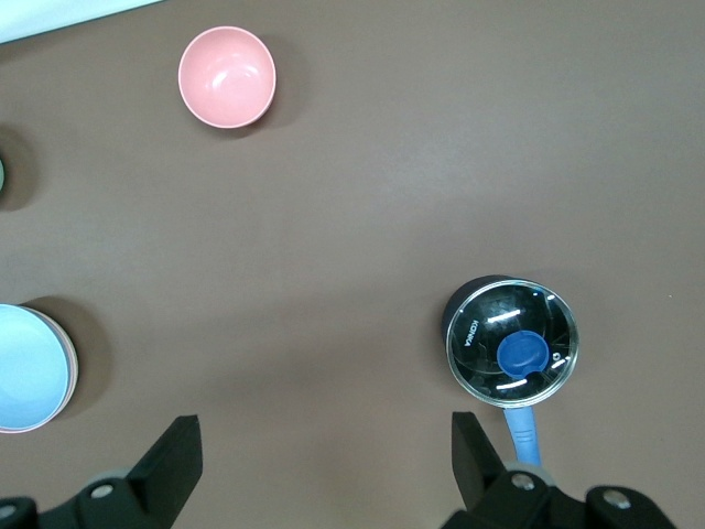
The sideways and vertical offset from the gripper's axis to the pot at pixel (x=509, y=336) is 209 mm right and 72 mm down.
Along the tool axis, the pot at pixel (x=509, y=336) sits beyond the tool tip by 366 mm.
